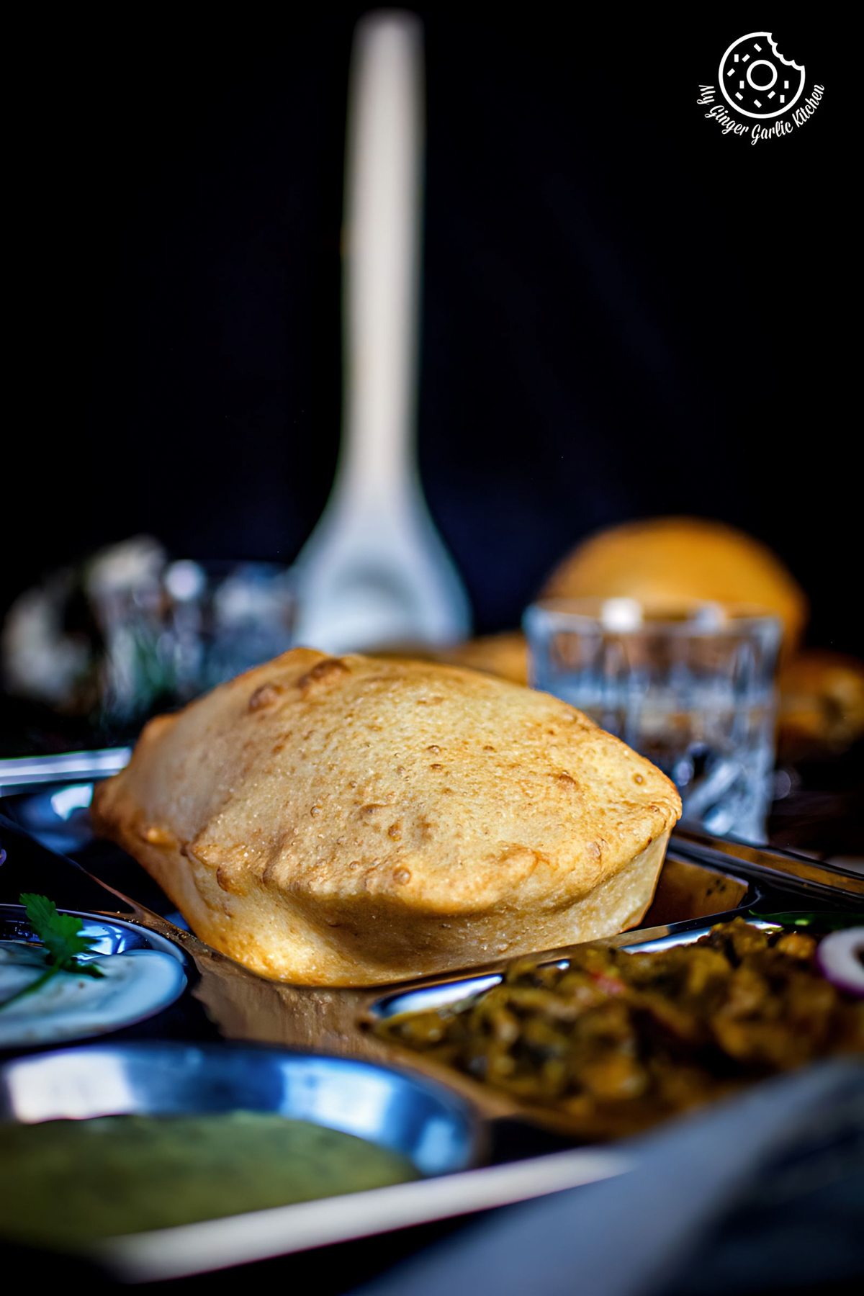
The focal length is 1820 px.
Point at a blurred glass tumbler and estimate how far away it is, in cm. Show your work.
Pixel: (672, 695)
Endpoints: (551, 599), (771, 772)
Span in pixels = √((771 - 551)² + (772 - 599)²) = 280 px
Physical span ≈ 7.8 cm
Depth = focal length × physical span / span in pixels = 1820 × 7.8 / 280 = 50.7 cm
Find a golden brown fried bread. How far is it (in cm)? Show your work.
Pixel: (389, 819)
Endpoints: (93, 809), (669, 829)
Span in pixels = √((669 - 93)² + (829 - 809)²) = 576 px
Physical span ≈ 11.9 cm
Depth = focal length × physical span / span in pixels = 1820 × 11.9 / 576 = 37.6 cm
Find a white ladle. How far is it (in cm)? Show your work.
Pixel: (374, 468)
Endpoints: (374, 644), (390, 12)
Span in pixels = √((390 - 374)² + (644 - 12)²) = 632 px
Physical span ≈ 30.0 cm
Depth = focal length × physical span / span in pixels = 1820 × 30.0 / 632 = 86.4 cm
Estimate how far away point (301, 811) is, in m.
0.38
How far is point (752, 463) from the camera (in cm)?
83.6
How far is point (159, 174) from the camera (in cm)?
84.7
